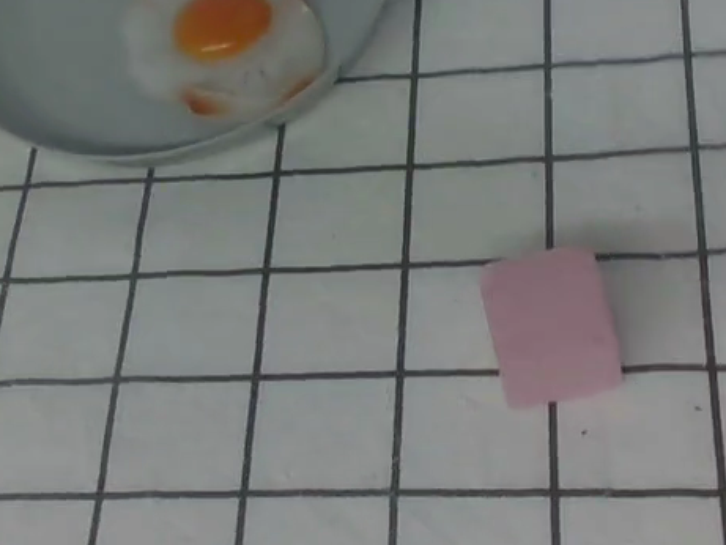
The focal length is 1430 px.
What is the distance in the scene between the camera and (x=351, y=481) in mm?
441

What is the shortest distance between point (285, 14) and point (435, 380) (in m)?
0.159

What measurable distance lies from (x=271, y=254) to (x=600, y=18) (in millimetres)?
145

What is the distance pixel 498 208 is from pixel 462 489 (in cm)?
9.9

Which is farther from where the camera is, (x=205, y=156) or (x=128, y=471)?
(x=205, y=156)

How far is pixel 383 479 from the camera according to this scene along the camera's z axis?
440 mm

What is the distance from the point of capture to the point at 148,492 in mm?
453

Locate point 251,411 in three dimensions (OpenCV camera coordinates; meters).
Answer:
(-0.036, 0.045, 0.460)

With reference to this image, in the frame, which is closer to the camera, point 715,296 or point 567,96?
point 715,296

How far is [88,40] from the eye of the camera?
547mm

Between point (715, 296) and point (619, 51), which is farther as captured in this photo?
point (619, 51)

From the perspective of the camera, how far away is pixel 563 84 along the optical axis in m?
0.498

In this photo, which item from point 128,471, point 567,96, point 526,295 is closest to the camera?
point 526,295

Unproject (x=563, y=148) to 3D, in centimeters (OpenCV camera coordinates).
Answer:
(6.8, -4.2, 48.5)

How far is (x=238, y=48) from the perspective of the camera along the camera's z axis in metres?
0.523

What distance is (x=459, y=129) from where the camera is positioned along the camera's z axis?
498 mm

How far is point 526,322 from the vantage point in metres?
0.418

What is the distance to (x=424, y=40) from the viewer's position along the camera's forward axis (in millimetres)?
520

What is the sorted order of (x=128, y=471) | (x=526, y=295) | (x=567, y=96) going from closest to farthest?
1. (x=526, y=295)
2. (x=128, y=471)
3. (x=567, y=96)

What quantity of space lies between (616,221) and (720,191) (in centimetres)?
3.4

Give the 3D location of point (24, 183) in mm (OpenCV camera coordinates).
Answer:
(-125, -33, 524)

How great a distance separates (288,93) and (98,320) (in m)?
0.105

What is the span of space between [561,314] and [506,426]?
45 millimetres
